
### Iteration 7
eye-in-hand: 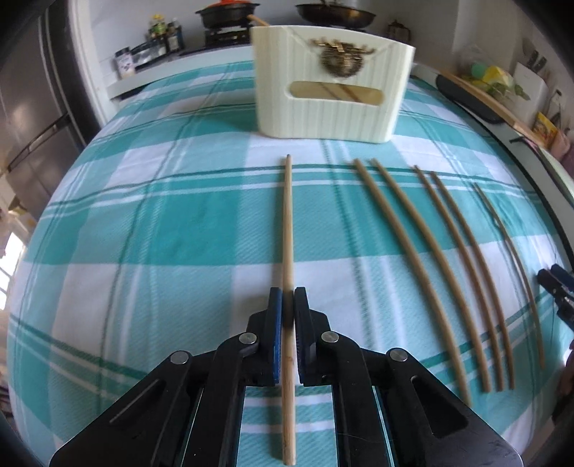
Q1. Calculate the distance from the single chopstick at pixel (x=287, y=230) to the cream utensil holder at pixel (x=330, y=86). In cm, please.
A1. Approximately 14.8 cm.


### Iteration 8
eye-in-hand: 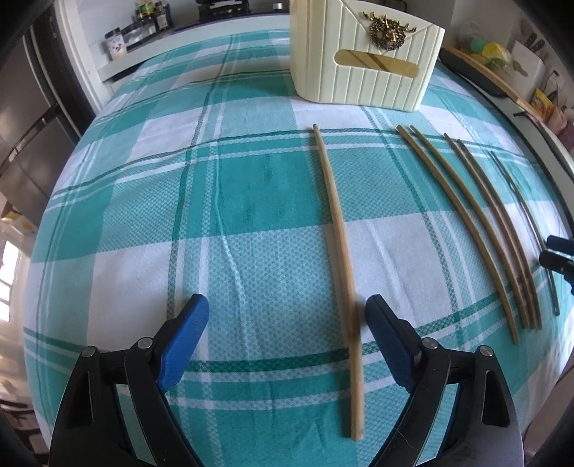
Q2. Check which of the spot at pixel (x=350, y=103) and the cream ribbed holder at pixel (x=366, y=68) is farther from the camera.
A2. The spot at pixel (x=350, y=103).


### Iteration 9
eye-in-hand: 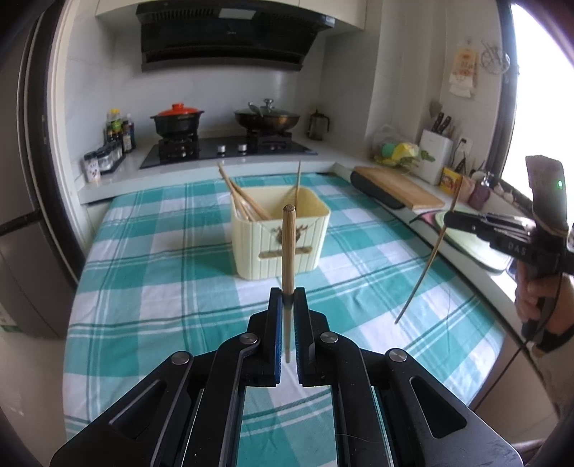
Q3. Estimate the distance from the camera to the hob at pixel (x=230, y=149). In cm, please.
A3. Approximately 89.2 cm.

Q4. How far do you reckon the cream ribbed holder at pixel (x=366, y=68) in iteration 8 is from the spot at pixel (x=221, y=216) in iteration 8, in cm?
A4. Approximately 20.0 cm.

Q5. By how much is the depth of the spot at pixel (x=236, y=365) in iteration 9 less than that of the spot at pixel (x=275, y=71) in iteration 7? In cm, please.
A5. 9.6 cm.

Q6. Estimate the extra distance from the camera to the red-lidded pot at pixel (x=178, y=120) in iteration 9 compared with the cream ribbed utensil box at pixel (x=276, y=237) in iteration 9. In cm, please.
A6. Approximately 39.6 cm.

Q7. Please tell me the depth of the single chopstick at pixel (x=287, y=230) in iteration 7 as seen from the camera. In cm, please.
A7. Approximately 15.0 cm.

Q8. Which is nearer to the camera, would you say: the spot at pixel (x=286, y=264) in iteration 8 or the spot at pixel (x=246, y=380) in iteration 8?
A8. The spot at pixel (x=246, y=380) in iteration 8.

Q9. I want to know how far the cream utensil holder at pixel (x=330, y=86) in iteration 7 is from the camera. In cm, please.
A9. Approximately 17.3 cm.

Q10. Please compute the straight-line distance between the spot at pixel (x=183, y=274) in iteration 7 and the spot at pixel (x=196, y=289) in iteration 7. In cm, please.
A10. Approximately 1.5 cm.

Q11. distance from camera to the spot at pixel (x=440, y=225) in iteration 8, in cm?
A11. Approximately 13.6 cm.

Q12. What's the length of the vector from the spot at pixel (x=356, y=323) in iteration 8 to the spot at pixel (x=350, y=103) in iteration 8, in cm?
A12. Approximately 21.9 cm.

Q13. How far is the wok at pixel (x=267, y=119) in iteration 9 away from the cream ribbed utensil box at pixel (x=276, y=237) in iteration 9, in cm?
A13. Approximately 71.1 cm.

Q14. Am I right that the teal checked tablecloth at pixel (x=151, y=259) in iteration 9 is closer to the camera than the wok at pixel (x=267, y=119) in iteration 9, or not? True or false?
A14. True.

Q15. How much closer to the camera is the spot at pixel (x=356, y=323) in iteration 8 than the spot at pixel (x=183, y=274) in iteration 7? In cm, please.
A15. 2.6 cm.

